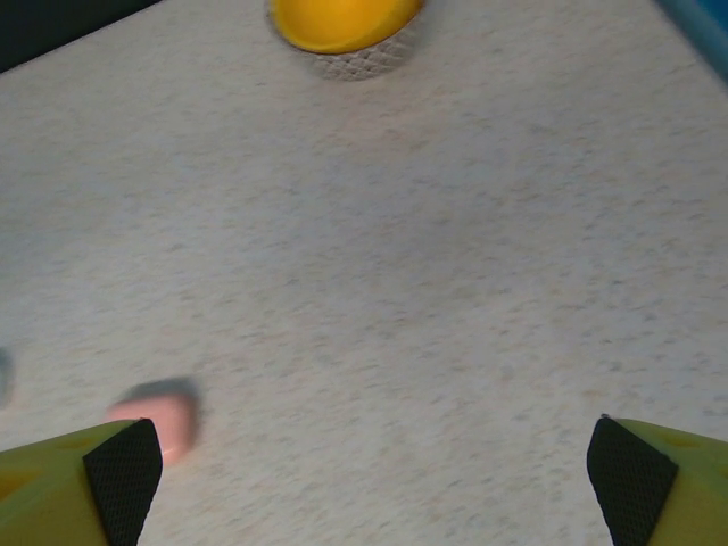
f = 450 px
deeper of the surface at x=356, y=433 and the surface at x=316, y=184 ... the surface at x=316, y=184
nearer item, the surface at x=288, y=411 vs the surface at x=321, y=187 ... the surface at x=288, y=411
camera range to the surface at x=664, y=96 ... 296mm
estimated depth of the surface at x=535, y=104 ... 315mm
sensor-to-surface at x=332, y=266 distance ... 306mm
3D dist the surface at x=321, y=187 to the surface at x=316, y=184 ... 4mm
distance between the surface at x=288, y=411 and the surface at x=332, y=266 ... 99mm
